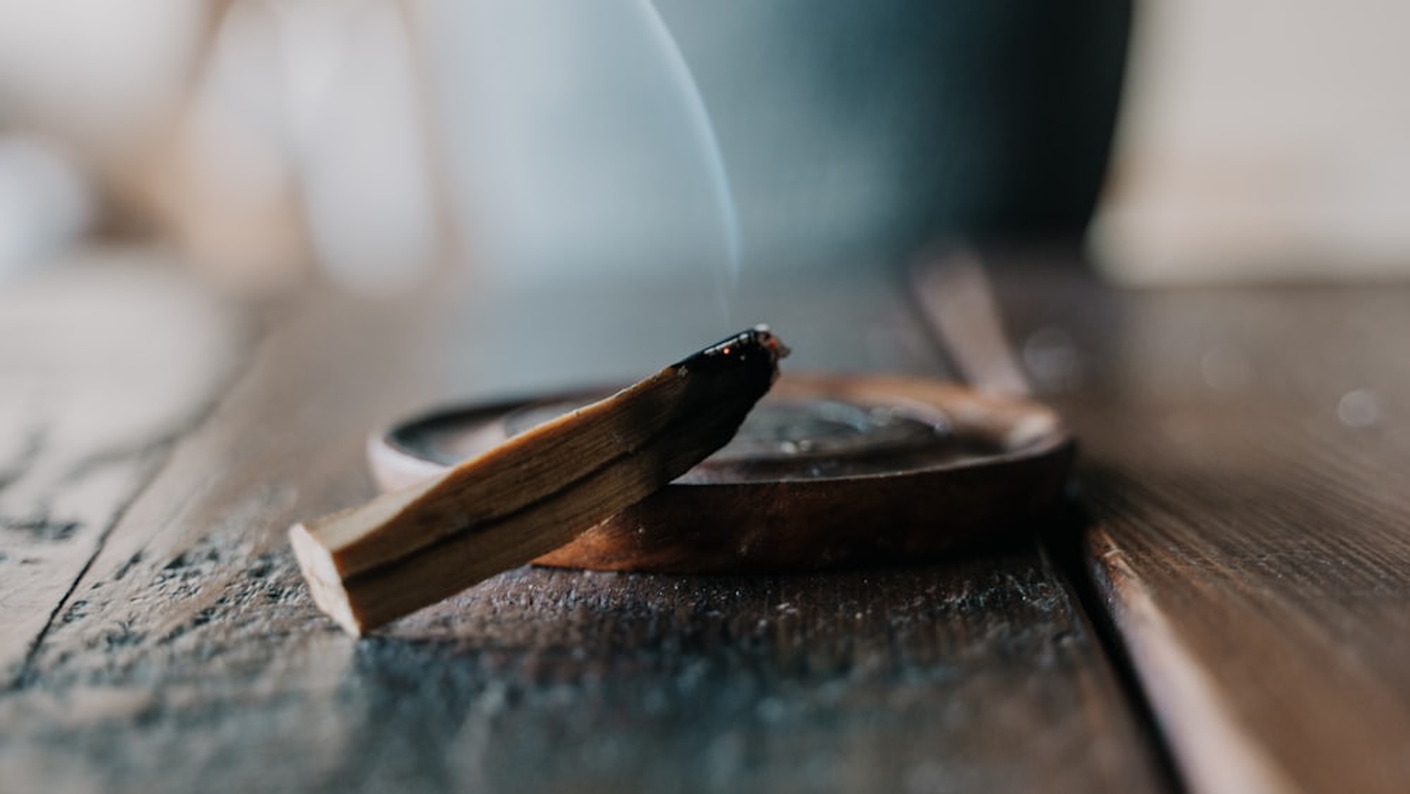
depth of the surface at <982, 535>
A: 21.1 inches
B: 5.4 inches
C: 8.5 inches
D: 13.4 inches
Answer: D: 13.4 inches
So how far is the palo santo stick at pixel <530, 487> from the round wooden dish at pixel <797, 475>?
A: 2.1 inches
B: 1.2 inches
Answer: A: 2.1 inches
What's the camera depth reading for the palo santo stick at pixel <530, 487>?
A: 12.0 inches
B: 23.3 inches
Answer: A: 12.0 inches
What is the distance between the camera and the round wooden dish?
A: 21.1 inches
B: 13.3 inches
C: 8.4 inches
D: 5.3 inches
Answer: B: 13.3 inches
What's the 3D distance the surface at <982, 535> to the surface at <652, 562>?
A: 0.5 inches
B: 2.3 inches
C: 0.8 inches
D: 1.4 inches
Answer: B: 2.3 inches
